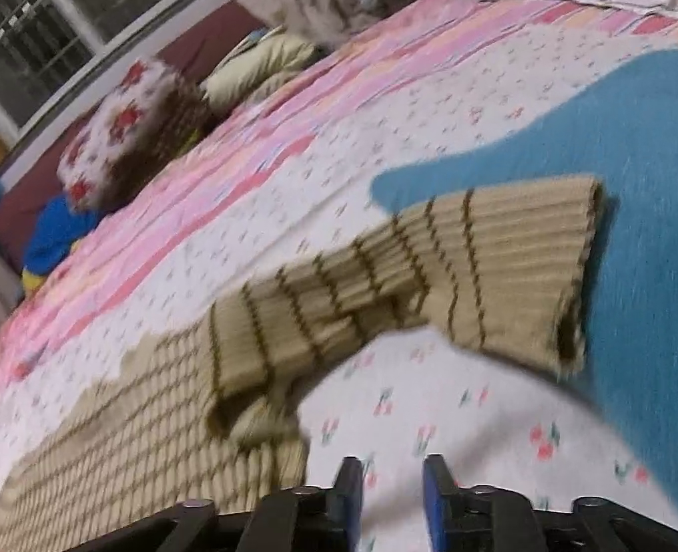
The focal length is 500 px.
Input: What's the z-distance of the floral cushion at pixel column 130, row 127 from the camera? Roughly is fine.
Output: Somewhere near 1.54 m.
Input: Need depth of the point at column 80, row 135 from the camera. Roughly is fine.
Output: The depth is 1.62 m.
Input: Order the point at column 59, row 210 and the point at column 613, row 341 by distance to the camera: which is closest?
Output: Should be the point at column 613, row 341.
Input: What's the camera depth reading for the point at column 503, row 462? Roughly is fine.
Output: Roughly 0.19 m from the viewpoint.
Input: From the camera's point of view, is the point at column 271, row 156 or the point at column 510, row 192 farther away?
Output: The point at column 271, row 156 is more distant.
Input: I'm wondering how far the point at column 613, row 341 is from the floral cushion at pixel column 130, row 127. Roughly is fine.
Output: 1.70 m or so.
Input: What's the depth of the point at column 450, row 331 in this frame? Roughly is fine.
Output: It's roughly 0.23 m from the lens.
Input: Please give distance of the point at column 510, row 192 from the point at column 450, row 331. Roughly is fine.
Output: Approximately 0.08 m.
